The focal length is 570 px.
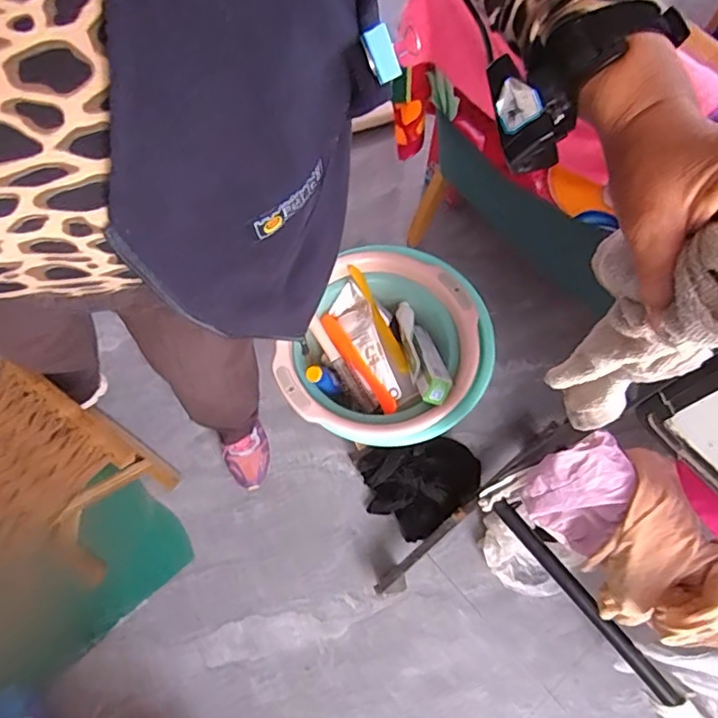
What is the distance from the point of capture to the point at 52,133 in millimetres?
221

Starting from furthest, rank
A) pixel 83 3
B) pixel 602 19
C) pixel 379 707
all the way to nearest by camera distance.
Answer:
pixel 379 707, pixel 602 19, pixel 83 3

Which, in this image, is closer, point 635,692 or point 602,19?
point 602,19

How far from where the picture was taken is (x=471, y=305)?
1.006 metres

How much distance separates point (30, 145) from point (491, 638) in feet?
3.752

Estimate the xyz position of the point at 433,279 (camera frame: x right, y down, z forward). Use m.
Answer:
(0.133, -0.143, 1.027)

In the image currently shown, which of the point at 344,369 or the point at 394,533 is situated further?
the point at 394,533

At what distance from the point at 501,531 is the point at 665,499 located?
2.044ft

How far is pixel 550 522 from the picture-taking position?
616 millimetres

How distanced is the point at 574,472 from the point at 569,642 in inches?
28.23

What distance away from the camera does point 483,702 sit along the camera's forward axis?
41.73 inches

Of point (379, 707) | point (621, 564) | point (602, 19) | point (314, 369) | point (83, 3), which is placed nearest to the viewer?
point (83, 3)

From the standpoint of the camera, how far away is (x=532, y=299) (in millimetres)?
1304

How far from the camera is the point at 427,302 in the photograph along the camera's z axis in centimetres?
105.3

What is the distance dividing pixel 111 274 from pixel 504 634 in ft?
3.531

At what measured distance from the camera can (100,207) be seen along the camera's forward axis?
25.6cm

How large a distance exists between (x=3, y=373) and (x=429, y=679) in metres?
0.945

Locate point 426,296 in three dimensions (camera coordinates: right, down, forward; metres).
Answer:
(0.125, -0.115, 1.057)

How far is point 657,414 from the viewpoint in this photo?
0.416 m

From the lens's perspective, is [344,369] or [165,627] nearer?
[344,369]

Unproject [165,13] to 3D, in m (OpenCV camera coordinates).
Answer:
(-0.065, -0.116, 0.192)

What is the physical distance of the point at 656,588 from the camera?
524mm

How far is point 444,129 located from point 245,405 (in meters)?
0.620
